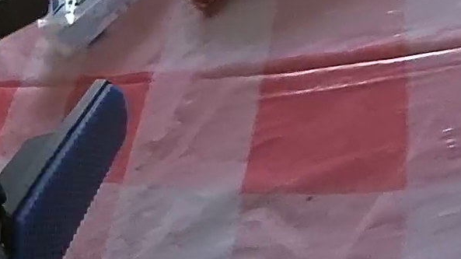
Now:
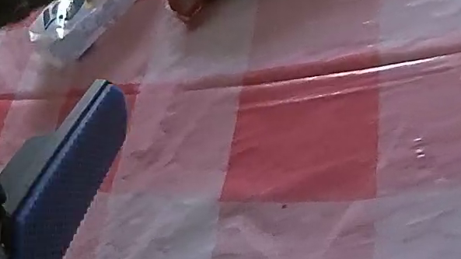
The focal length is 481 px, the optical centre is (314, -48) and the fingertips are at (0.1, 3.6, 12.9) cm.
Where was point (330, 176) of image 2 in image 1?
[357, 167]
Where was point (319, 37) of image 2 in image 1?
[342, 26]
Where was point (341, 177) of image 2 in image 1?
[369, 168]
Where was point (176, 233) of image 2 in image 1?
[193, 227]
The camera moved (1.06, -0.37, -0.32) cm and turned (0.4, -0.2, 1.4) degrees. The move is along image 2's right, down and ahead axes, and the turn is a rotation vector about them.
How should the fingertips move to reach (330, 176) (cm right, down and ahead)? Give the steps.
Match in image 1: (357, 167)
Lens distortion: too large to triangulate
Depth by eye ≈ 14.3 cm
Right of the camera ≈ 0.5 cm
Down from the camera ≈ 7.2 cm
From the fingertips = (right, down, depth) - fingertips = (0.5, 7.2, 14.3) - (0.1, 3.6, 12.9) = (0.4, 3.6, 1.4) cm
Would the fingertips close on that exact spot? no
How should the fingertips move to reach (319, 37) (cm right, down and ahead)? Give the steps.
Match in image 1: (342, 26)
Lens distortion: small
Without the rotation = (342, 26) rotated by (-0.4, 0.2, -1.4) degrees = (346, 29)
Shift in x = 346 - 319 = 27 px
Pixels from centre = 346 - 314 = 32 px
Depth = (focal length × move right - pixels from centre × move ahead) / shift = (481 × 1.06 - 32 × (-0.32)) / 27 = (509.86 - (-10.24)) / 27 = 520.1 / 27 = 19.3 cm
Right of the camera = (x - centre x) × depth / focal length = (319 - 314) × 19.3 / 481 = 0.2 cm
Down from the camera = (y - centre y) × depth / focal length = (37 - (-48)) × 19.3 / 481 = 3.4 cm
From the fingertips = (right, down, depth) - fingertips = (0.2, 3.4, 19.3) - (0.1, 3.6, 12.9) = (0.1, -0.2, 6.4) cm
Would the fingertips close on that exact spot? no
